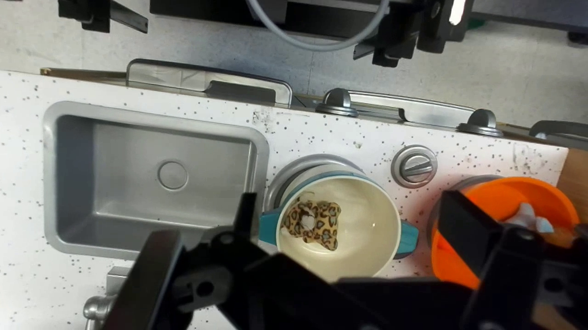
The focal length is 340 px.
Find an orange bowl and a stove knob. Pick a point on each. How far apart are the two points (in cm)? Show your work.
Orange bowl: pixel (499, 195), depth ≈ 36.9 cm
Stove knob: pixel (415, 159), depth ≈ 39.8 cm
Offset in the image plane ≈ 9.0 cm
Depth offset = 39.8 - 36.9 = 2.9 cm
Straight-line distance = √(offset in the image plane² + depth offset²) = √(9.0² + 2.9²) = 9.5 cm
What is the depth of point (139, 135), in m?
0.46
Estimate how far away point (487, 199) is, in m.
0.37
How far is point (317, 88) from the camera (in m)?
0.94
